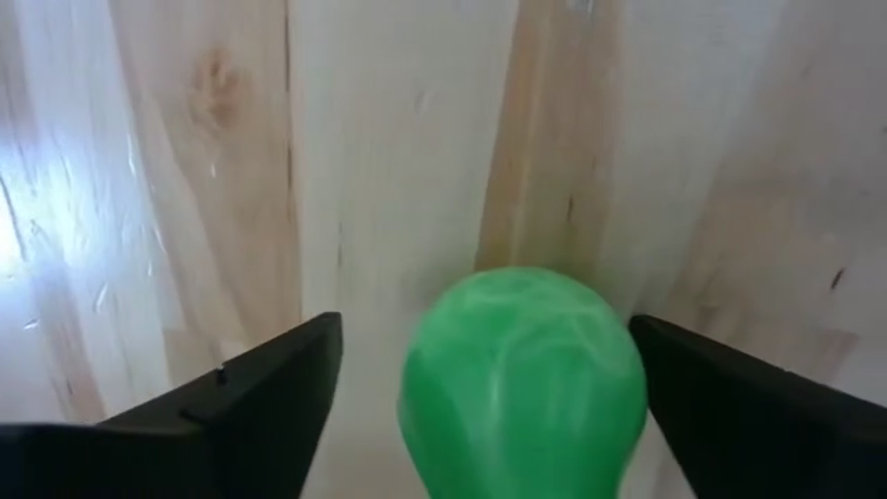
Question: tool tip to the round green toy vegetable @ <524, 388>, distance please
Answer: ~2.5 cm

